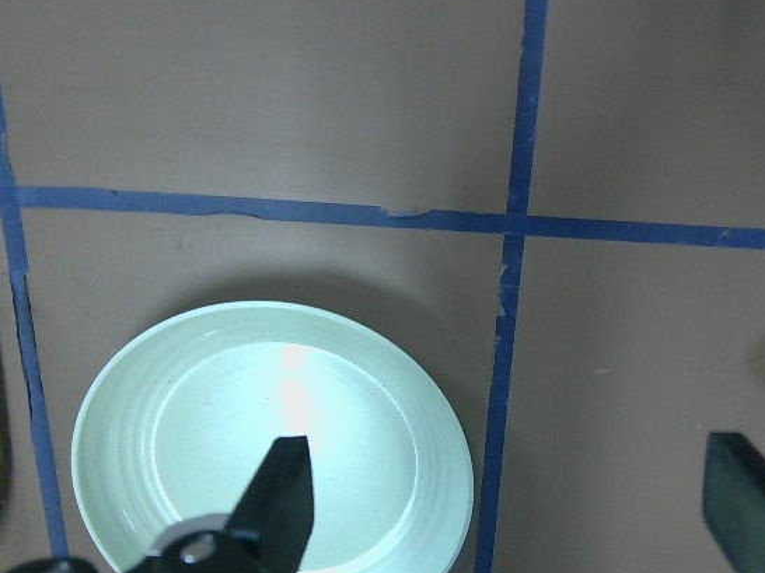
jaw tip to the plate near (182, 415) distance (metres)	0.229
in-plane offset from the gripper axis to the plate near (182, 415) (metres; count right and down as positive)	(-0.154, 0.056)
